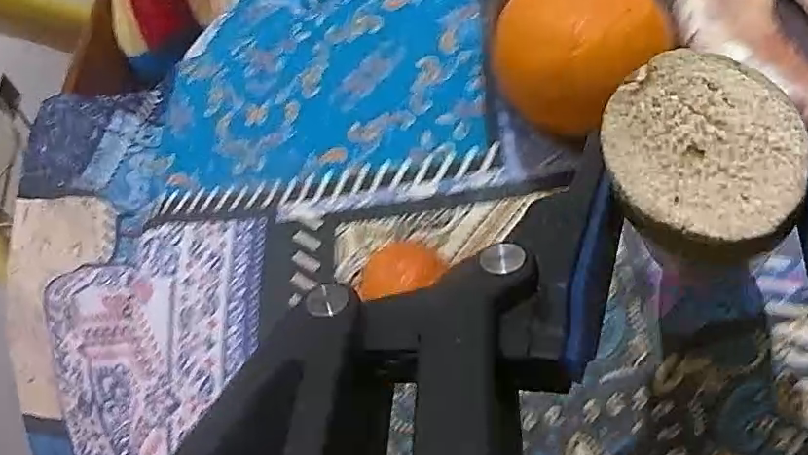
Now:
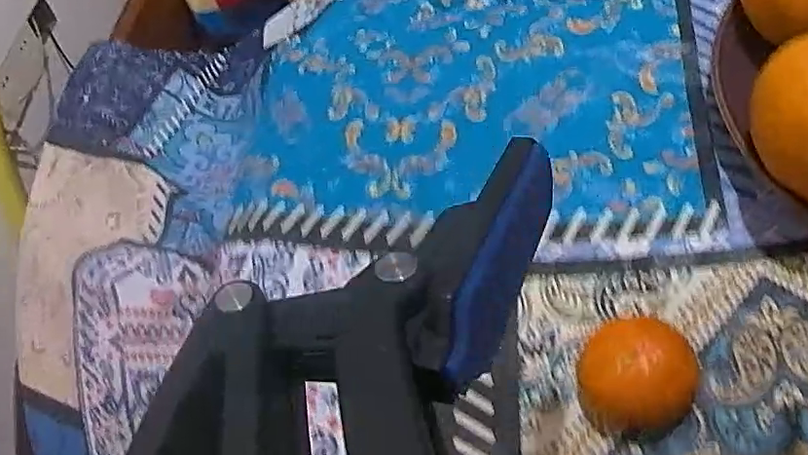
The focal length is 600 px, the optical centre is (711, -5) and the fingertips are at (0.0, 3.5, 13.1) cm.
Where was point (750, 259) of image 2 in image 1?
[523, 192]
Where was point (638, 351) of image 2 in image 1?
[398, 269]
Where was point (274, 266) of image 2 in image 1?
[170, 242]
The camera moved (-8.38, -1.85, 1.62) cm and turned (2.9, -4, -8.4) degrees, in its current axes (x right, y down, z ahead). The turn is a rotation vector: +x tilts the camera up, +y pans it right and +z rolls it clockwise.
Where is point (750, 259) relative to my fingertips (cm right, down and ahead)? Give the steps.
In image 1: (523, 192)
Lens distortion: too large to triangulate
Depth ~ 20.2 cm
Right of the camera ~ 1.4 cm
Down from the camera ~ 9.6 cm
Offset = (right, down, depth) - fingertips = (1.4, 9.6, 20.2) - (0.0, 3.5, 13.1) = (1.4, 6.1, 7.1) cm
Would the fingertips close on that exact spot? no
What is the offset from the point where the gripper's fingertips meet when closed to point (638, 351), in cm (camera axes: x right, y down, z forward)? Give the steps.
In image 1: (398, 269)
Lens distortion: too large to triangulate
Depth ~ 14.9 cm
Right of the camera ~ -2.1 cm
Down from the camera ~ 10.2 cm
Offset = (right, down, depth) - fingertips = (-2.1, 10.2, 14.9) - (0.0, 3.5, 13.1) = (-2.1, 6.7, 1.8) cm
Would the fingertips close on that exact spot? no
